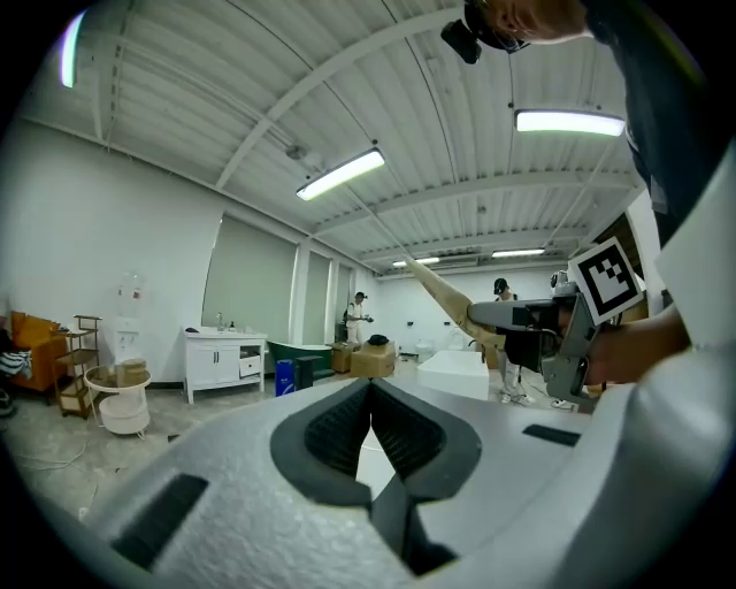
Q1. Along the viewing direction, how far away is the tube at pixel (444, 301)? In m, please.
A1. 0.24 meters

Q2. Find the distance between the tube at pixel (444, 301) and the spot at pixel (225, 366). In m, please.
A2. 2.49 meters

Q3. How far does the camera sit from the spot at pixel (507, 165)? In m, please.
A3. 1.50 meters

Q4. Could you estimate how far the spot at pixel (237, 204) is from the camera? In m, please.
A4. 2.25 meters

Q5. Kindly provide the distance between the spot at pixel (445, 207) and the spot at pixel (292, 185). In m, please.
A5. 2.43 meters

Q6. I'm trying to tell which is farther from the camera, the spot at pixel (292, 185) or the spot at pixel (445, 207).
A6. The spot at pixel (445, 207)

